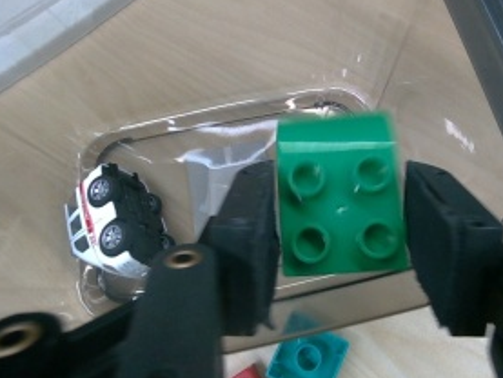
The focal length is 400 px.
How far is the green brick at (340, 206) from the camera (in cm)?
10.7
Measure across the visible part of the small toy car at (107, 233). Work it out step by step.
True span ~ 5.0 cm
Edge pixels: (82, 259), (148, 192)
Apparent span = sqrt((148 - 82)**2 + (259 - 192)**2) = 94 px
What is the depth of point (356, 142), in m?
0.10
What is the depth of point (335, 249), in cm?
9.8
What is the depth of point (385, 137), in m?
0.10
